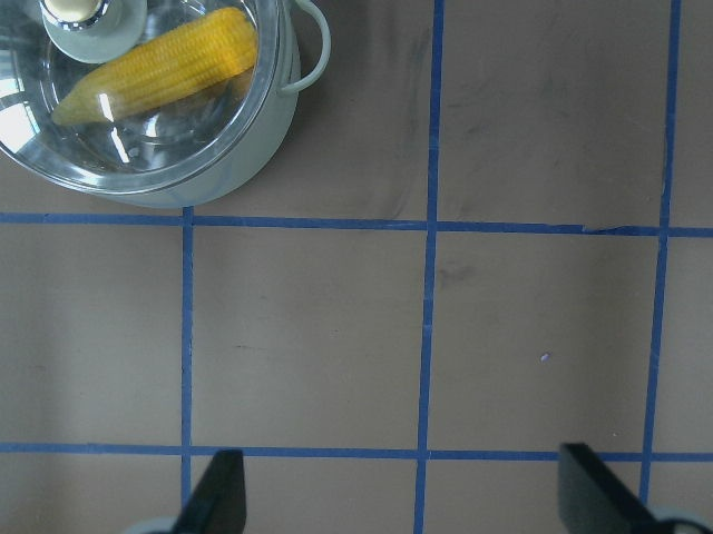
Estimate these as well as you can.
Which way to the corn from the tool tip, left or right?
Left.

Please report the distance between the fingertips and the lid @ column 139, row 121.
Approx. 37.6 centimeters.

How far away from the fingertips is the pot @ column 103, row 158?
Approx. 36.6 centimeters.

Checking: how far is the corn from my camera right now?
Approx. 41.2 centimeters.

